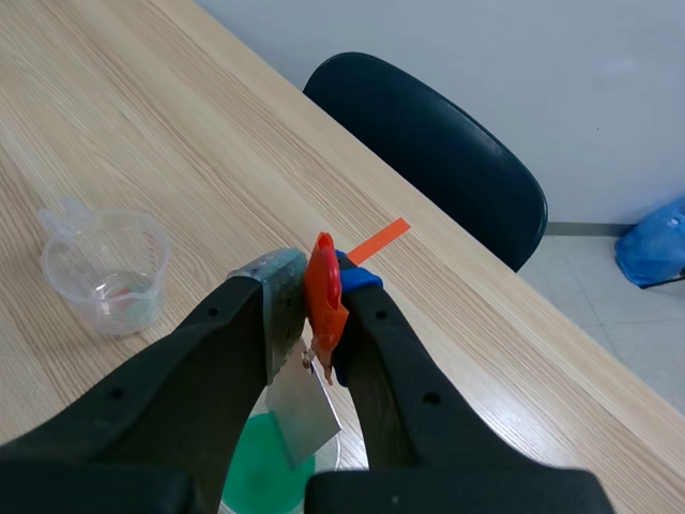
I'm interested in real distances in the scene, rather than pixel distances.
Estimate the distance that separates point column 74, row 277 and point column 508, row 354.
46.5 cm

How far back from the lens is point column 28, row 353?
36.0 cm

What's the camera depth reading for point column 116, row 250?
42.9 cm

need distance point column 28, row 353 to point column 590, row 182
156.1 cm

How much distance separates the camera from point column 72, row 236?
35.2 cm

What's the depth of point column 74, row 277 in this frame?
40.4 cm

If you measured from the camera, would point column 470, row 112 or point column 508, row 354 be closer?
Point column 508, row 354

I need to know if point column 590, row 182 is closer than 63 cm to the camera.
No

